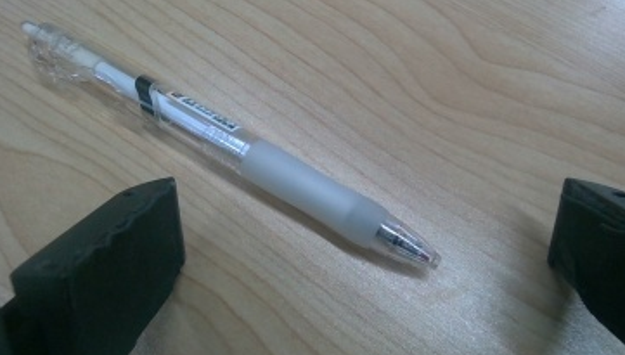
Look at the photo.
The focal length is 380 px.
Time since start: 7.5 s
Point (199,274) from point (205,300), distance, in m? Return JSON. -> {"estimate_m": 0.007}
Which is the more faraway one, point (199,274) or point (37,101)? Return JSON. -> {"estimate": "point (37,101)"}
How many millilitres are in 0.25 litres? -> There are 250 millilitres in 0.25 litres.
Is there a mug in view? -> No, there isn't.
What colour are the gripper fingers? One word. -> Black
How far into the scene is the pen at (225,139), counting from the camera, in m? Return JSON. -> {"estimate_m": 0.102}
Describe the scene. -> A clear retractable pen with a frosted grip lies diagonally on a light wood-grain surface. Two dark gripper fingers are visible at the left and right edges of the view.
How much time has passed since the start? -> 7.5 seconds have passed since the start.
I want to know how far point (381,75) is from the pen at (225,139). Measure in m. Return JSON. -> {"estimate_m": 0.055}
